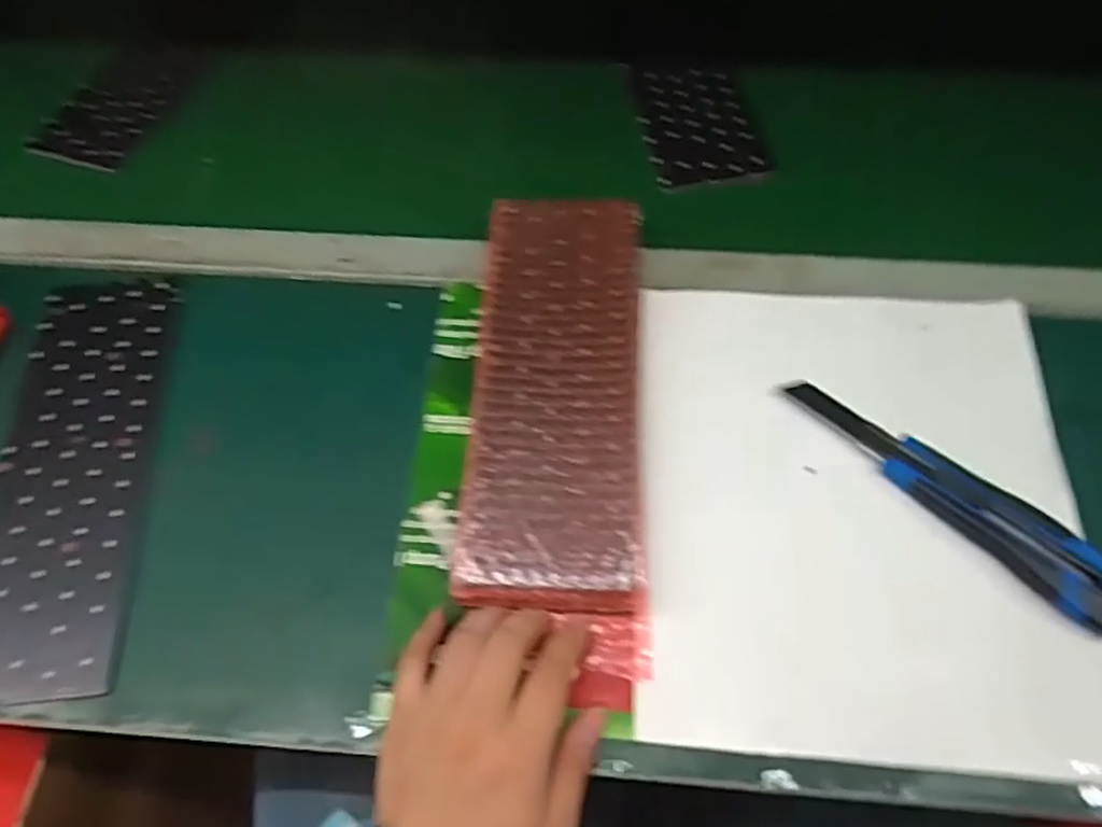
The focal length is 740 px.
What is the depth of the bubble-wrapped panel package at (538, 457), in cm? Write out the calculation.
Edges: (573, 200), (573, 707)
Actual span ≈ 31.0 cm
Apparent span = 707 - 200 = 507 px
Distance from the camera = focal length * actual span / apparent span = 740 * 31.0 / 507 = 45.2 cm
